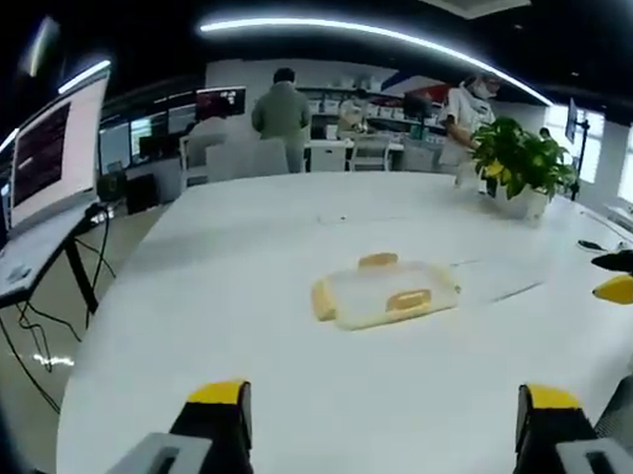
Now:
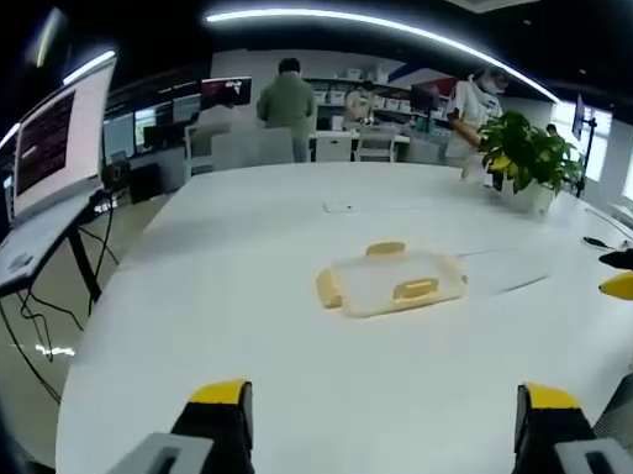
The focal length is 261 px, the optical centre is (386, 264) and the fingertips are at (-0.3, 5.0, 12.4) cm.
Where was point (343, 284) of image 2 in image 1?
[336, 296]
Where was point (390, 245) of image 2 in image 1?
[382, 256]
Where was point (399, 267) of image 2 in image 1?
[392, 278]
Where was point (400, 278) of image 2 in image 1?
[393, 289]
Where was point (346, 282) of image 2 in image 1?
[339, 294]
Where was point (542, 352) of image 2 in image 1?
[536, 359]
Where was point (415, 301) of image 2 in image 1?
[408, 312]
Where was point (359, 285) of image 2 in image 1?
[352, 297]
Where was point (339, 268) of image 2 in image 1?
[332, 280]
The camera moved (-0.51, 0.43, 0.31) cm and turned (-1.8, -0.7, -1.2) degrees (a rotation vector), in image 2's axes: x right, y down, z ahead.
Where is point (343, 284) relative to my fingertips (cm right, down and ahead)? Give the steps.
In image 1: (336, 296)
Lens distortion: small
With the camera's turn undone = (336, 296) rotated by (1.8, 0.7, 1.2) degrees = (339, 287)
Disparity in x = 339 - 343 = -4 px, too small to triangulate
Depth ~ 32.4 cm
Right of the camera = (x - centre x) * depth / focal length = (343 - 386) * 32.4 / 261 = -5.3 cm
Down from the camera = (y - centre y) * depth / focal length = (284 - 264) * 32.4 / 261 = 2.5 cm
From the fingertips = (right, down, depth) - fingertips = (-5.3, 2.5, 32.4) - (-0.3, 5.0, 12.4) = (-5.0, -2.5, 20.0) cm
Would the fingertips close on that exact spot? no
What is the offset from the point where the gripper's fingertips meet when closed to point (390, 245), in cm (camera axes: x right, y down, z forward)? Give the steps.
In image 1: (382, 256)
Lens distortion: small
With the camera's turn undone = (382, 256) rotated by (1.8, 0.7, 1.2) degrees = (385, 248)
Disparity in x = 385 - 390 = -5 px, too small to triangulate
Depth ~ 37.5 cm
Right of the camera ~ 0.6 cm
Down from the camera ~ -2.9 cm
From the fingertips = (right, down, depth) - fingertips = (0.6, -2.9, 37.5) - (-0.3, 5.0, 12.4) = (0.9, -7.9, 25.1) cm
Would the fingertips close on that exact spot? no
